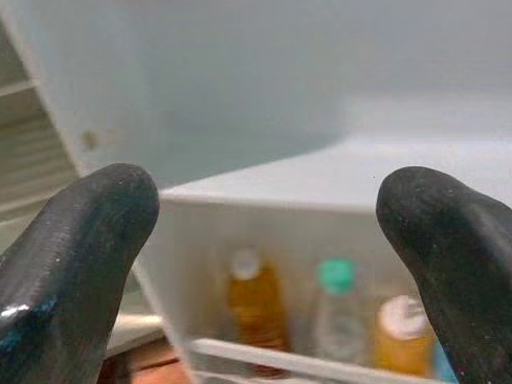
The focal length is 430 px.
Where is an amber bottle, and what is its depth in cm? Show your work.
Pixel: (251, 302)
Opposite edges: (231, 306), (280, 296)
Size in the image = √((280 − 231)² + (306 − 296)²) = 50 px
Real size ≈ 5.4 cm
Depth = focal length × real size ÷ size in the image = 430 × 5.4 ÷ 50 = 46.4 cm
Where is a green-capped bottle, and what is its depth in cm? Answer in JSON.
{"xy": [336, 313], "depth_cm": 41.0}
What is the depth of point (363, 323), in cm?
41.1
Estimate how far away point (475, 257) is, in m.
0.069
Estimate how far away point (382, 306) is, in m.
0.406
